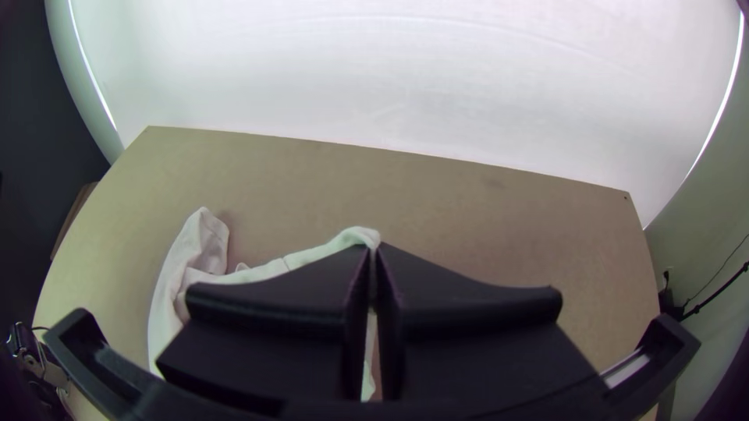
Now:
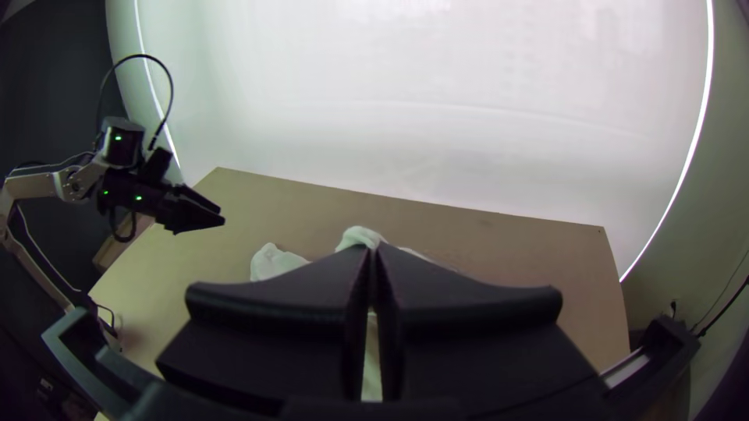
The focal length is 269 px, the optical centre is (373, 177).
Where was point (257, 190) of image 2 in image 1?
[185, 150]
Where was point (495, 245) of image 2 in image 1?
[507, 215]
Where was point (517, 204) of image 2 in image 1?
[527, 156]
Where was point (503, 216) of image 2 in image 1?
[512, 172]
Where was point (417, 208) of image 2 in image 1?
[393, 161]
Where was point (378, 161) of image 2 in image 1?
[335, 96]
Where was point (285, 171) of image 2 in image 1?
[218, 120]
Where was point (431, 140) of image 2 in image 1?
[411, 63]
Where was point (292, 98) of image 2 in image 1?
[217, 23]
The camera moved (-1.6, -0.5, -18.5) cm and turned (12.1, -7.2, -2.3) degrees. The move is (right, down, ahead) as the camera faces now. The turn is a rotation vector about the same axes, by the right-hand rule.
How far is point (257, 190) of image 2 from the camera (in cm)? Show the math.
Match in image 1: (185, 150)
Lens distortion: too large to triangulate
Depth by eye ≈ 72.0 cm
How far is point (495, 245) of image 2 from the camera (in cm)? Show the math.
Match in image 1: (507, 215)
Lens distortion: too large to triangulate
Depth by eye ≈ 47.9 cm
